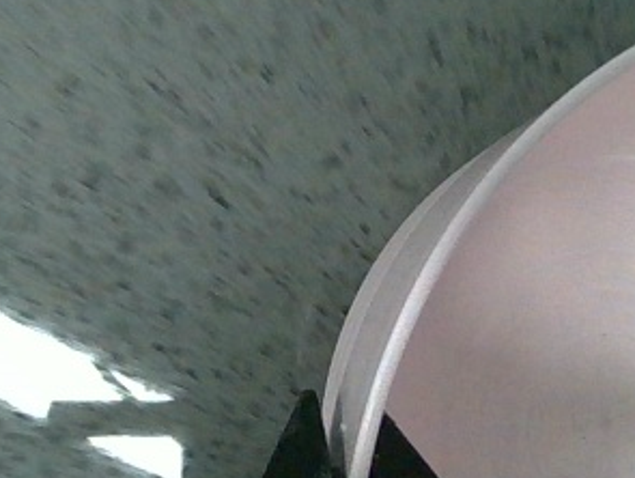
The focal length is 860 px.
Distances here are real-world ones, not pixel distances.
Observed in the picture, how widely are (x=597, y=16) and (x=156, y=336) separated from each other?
99 mm

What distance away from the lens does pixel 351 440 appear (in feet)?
0.282

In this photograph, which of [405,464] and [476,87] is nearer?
[405,464]

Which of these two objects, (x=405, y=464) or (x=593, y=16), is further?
(x=593, y=16)

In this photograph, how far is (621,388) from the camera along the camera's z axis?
5.82 inches

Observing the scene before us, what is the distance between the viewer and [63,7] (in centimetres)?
15.3

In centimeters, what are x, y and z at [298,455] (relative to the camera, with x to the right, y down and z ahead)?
(-0.2, 2.2, 8.7)

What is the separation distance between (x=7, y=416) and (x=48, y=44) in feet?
0.225

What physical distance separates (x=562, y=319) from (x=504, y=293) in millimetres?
12

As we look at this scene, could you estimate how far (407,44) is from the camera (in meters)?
0.157

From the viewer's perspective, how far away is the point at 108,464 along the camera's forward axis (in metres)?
0.154

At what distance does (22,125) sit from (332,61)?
0.058m

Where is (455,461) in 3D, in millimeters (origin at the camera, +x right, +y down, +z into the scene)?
(22, 35, 139)

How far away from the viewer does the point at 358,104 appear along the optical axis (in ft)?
0.513

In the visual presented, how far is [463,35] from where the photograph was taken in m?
0.158

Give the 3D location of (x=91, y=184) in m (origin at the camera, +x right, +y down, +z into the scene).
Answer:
(-0.041, -0.010, 0.154)

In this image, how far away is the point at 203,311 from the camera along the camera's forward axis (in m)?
0.155

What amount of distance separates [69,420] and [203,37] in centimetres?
7.4

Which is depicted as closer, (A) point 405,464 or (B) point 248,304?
(A) point 405,464

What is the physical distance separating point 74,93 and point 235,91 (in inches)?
1.16

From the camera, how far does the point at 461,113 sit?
6.19 inches
